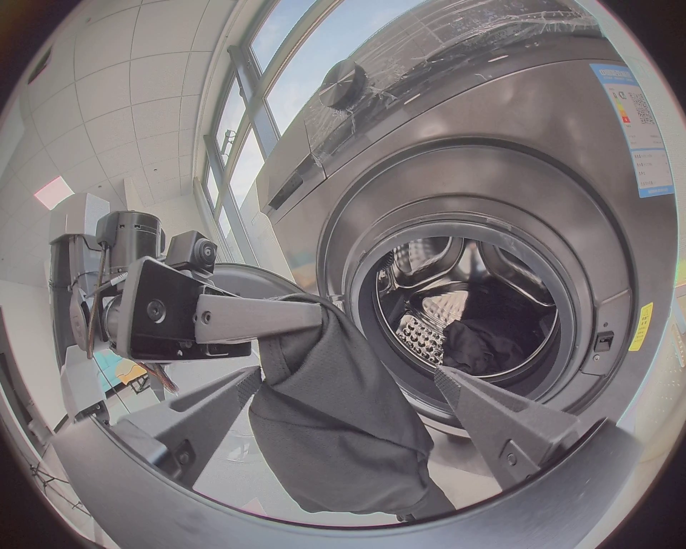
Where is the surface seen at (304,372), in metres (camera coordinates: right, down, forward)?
(-0.019, 0.048, 0.083)

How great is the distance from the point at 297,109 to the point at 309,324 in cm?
148.3

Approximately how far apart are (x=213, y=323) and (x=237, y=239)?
9.111 feet

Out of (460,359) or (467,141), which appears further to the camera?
(460,359)

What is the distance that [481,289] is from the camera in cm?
40.3

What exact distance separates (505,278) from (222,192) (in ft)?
10.182

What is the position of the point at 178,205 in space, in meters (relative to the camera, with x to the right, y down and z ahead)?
(-3.397, -1.415, 2.893)

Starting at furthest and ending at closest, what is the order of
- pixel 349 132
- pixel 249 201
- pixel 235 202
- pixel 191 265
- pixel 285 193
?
pixel 235 202
pixel 249 201
pixel 285 193
pixel 349 132
pixel 191 265

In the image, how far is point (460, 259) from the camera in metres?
0.412

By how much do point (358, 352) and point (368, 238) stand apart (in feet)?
0.555

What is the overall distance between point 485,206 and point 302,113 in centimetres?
26.3

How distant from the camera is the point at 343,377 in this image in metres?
0.086

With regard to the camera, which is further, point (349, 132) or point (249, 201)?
point (249, 201)

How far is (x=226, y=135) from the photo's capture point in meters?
1.537

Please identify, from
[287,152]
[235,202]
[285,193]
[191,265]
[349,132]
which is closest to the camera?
[191,265]

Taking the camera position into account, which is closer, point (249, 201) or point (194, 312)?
point (194, 312)

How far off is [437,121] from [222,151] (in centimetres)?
265.5

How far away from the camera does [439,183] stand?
0.497ft

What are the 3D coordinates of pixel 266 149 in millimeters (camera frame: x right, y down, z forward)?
(-562, -913, 1141)

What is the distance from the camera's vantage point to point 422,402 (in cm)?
28.6

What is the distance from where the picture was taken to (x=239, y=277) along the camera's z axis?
11.29 inches

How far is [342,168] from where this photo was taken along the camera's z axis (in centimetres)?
20.7

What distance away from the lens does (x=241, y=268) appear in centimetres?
29.8
